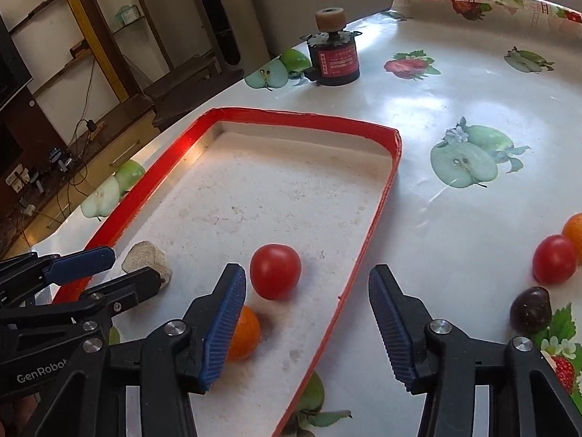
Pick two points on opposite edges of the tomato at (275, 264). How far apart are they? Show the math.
Real size ≈ 3.3 cm
Edges: (275, 243), (275, 299)
Size in the image = 299 - 243 = 56 px
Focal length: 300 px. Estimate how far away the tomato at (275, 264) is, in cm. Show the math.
Depth = focal length * real size / size in the image = 300 * 3.3 / 56 = 17.7 cm
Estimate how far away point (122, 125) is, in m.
1.452
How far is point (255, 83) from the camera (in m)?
0.352
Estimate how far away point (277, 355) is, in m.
0.154
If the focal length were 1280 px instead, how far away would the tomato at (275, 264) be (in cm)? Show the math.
Depth = focal length * real size / size in the image = 1280 * 3.3 / 56 = 75.4 cm
